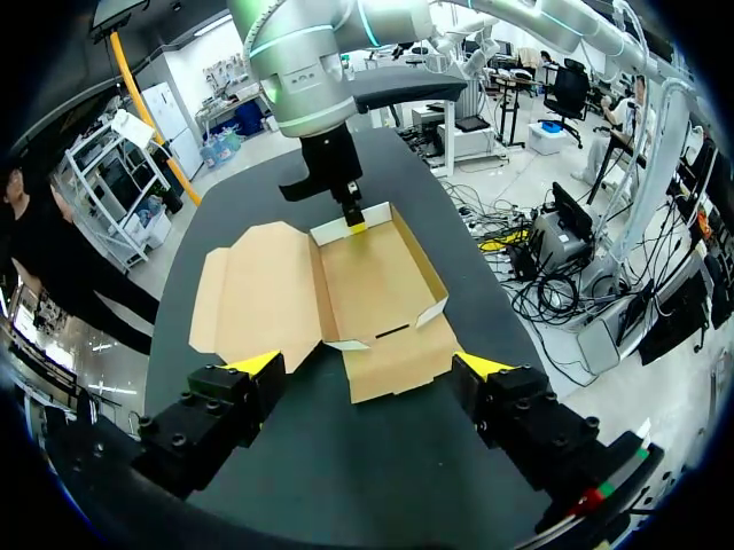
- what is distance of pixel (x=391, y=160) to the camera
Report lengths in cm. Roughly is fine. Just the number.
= 53
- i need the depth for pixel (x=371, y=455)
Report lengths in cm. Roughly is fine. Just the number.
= 21
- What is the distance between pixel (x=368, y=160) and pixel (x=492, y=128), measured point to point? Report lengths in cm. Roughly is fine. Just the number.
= 162
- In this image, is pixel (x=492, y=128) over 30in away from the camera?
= yes
